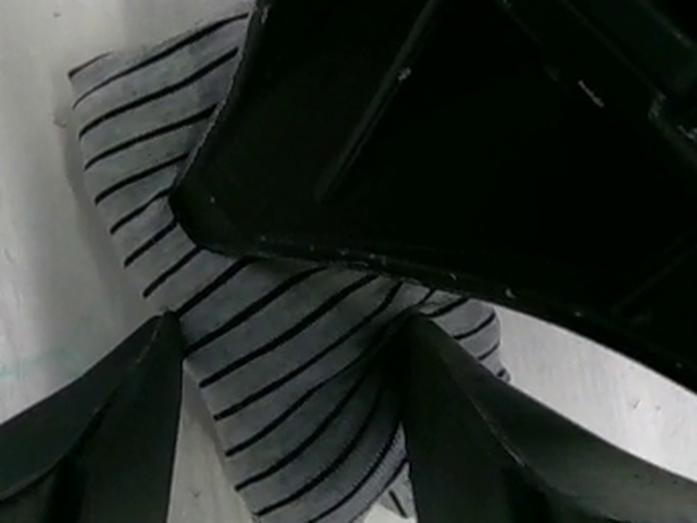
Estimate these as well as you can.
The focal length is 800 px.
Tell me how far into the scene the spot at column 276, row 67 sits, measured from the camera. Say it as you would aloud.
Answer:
One hundred nineteen millimetres.
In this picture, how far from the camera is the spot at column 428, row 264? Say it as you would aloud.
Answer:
One hundred seven millimetres.
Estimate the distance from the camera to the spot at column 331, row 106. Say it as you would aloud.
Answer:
One hundred fifteen millimetres.
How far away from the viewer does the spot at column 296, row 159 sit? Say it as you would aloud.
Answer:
One hundred twenty-two millimetres.
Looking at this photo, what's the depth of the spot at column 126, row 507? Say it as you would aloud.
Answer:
One hundred four millimetres.
